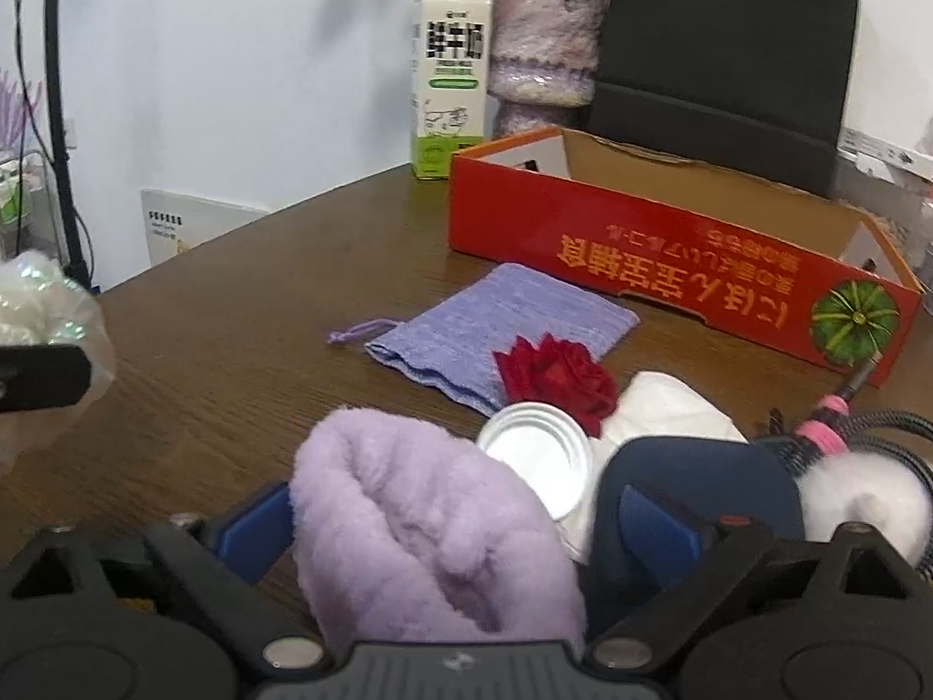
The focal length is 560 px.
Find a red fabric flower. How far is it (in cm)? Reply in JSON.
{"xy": [557, 372], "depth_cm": 21.8}
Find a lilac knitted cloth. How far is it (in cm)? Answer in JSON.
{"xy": [423, 538], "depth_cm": 13.1}
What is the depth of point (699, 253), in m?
0.32
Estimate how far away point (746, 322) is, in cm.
32.3
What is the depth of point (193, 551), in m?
0.08
